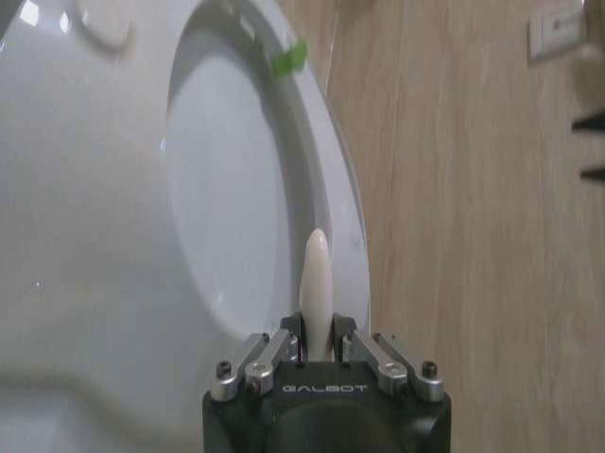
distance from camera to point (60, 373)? 18.2 centimetres.
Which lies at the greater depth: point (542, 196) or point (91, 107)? Point (542, 196).
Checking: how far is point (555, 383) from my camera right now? 50.4 centimetres.
